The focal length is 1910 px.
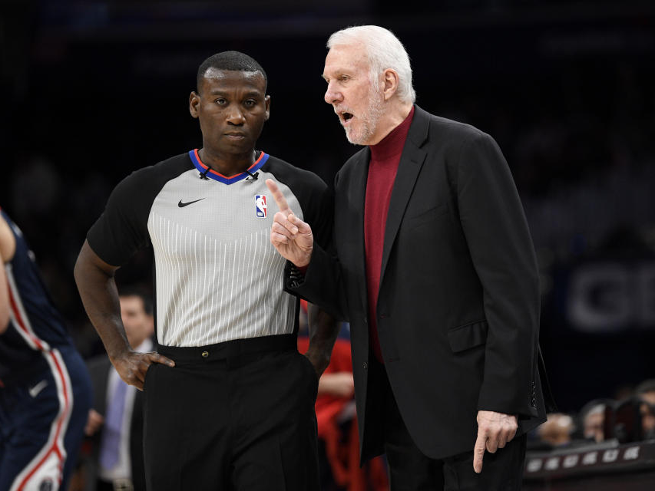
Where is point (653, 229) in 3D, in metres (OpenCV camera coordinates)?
(4.03, -0.19, 23.56)

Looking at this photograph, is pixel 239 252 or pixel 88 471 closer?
pixel 239 252

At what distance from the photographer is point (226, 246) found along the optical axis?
574 cm

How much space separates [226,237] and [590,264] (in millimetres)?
16169

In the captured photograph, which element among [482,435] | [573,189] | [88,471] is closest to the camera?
[482,435]

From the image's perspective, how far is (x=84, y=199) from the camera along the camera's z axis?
86.5 feet

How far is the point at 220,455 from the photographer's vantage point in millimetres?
5588

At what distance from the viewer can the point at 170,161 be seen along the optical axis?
6069 mm

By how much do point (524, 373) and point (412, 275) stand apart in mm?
461

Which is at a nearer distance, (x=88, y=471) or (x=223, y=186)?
(x=223, y=186)

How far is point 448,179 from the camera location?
544cm

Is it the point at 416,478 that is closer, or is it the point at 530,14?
the point at 416,478

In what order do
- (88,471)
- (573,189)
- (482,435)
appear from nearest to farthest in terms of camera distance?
1. (482,435)
2. (88,471)
3. (573,189)

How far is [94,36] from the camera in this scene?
2761 centimetres

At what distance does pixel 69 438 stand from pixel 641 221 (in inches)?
679

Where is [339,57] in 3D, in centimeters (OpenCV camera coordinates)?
(4, -56, 570)

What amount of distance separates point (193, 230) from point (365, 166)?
59 cm

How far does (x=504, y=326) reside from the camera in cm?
517

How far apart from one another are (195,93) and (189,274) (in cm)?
60

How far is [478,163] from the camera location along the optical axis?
533cm

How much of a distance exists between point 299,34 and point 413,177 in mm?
22903

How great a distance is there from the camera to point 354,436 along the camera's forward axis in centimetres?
1101

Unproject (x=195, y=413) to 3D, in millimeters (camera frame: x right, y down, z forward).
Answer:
(-390, 498, 5639)
